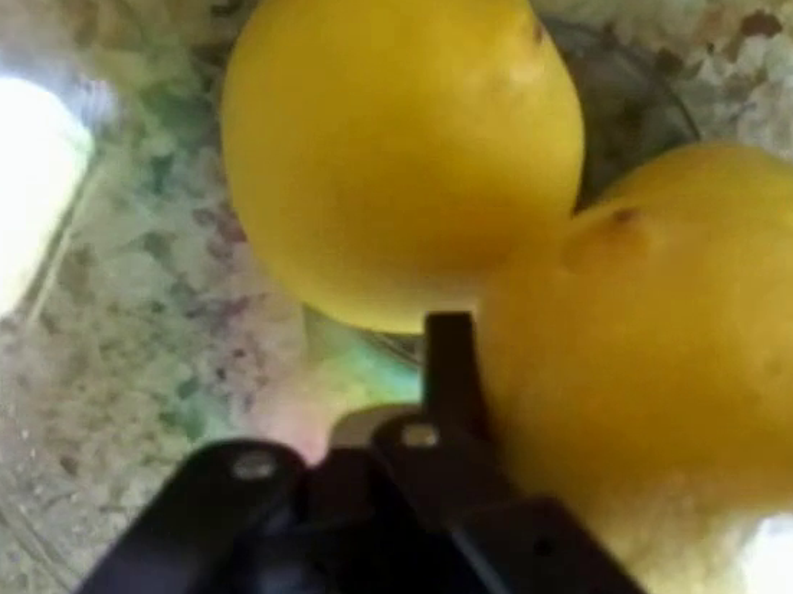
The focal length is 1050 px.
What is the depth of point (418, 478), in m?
0.115
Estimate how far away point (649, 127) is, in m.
0.218
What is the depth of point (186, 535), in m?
0.103
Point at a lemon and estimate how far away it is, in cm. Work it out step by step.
Location: (402, 124)
Edges: (233, 208), (559, 56)
Span in the image = √((559 - 233)² + (208 - 56)²) = 360 px
True span ≈ 6.0 cm
Distance from the camera = focal length · true span / span in the image = 1050 · 6.0 / 360 = 17.5 cm
